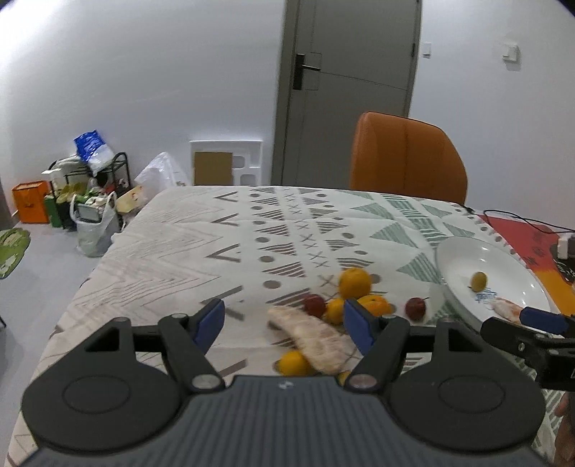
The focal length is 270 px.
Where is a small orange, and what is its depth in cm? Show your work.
Location: (354, 281)
Edges: (339, 284), (371, 282)
Size in the image = √((371 - 339)² + (284 - 282)²) = 32 px
True size ≈ 3.4 cm
Distance from the camera = focal length × true size / size in the image = 270 × 3.4 / 32 = 28.7 cm
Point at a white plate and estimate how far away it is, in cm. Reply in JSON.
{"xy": [460, 257], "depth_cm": 33.4}
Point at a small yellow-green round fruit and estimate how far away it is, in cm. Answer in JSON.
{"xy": [480, 278], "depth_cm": 28.7}
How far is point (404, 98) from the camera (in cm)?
149.4
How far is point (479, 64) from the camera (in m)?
0.82
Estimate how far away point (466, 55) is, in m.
0.89
